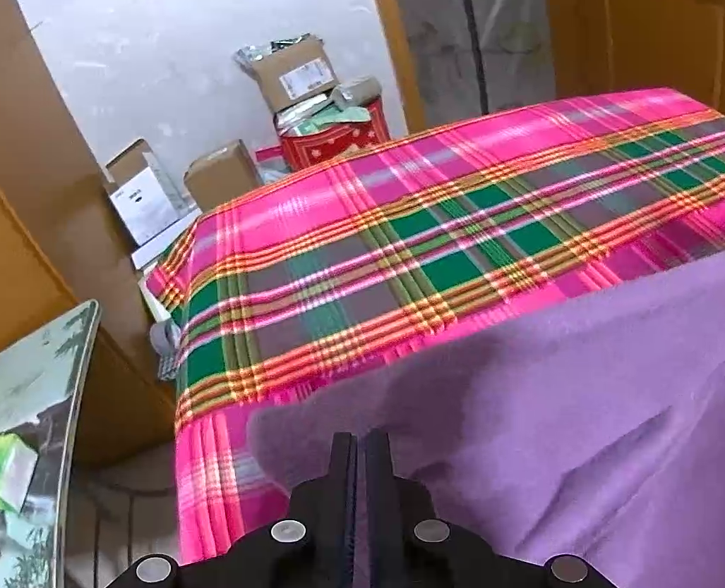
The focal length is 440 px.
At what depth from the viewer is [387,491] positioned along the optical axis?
0.293 ft

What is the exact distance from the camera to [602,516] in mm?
162

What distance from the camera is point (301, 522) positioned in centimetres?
7.9

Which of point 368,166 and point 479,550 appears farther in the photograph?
point 368,166

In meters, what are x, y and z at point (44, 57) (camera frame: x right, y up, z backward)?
(-0.909, 0.709, -0.866)

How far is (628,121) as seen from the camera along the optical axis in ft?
1.534

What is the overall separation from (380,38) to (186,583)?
4.578 feet

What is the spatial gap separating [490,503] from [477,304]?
0.515ft

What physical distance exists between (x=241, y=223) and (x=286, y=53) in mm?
811

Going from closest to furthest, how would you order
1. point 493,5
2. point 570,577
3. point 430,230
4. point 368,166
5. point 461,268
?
point 570,577 → point 461,268 → point 430,230 → point 368,166 → point 493,5

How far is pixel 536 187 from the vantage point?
15.51 inches

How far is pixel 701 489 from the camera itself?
15.7cm

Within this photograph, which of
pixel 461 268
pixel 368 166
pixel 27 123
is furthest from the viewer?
pixel 27 123

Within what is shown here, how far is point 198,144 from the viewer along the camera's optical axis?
47.37 inches

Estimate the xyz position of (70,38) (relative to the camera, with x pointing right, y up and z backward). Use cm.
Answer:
(-81.9, 74.9, -87.1)

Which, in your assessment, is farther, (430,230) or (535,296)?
(430,230)

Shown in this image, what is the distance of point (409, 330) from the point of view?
0.300m

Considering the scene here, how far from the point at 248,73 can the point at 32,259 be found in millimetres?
785

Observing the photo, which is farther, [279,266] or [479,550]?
[279,266]

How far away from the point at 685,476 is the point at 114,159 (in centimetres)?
143.2

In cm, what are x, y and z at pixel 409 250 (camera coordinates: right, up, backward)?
(4.0, 3.7, -36.5)

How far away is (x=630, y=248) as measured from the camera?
305 mm

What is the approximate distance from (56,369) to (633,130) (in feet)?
3.057
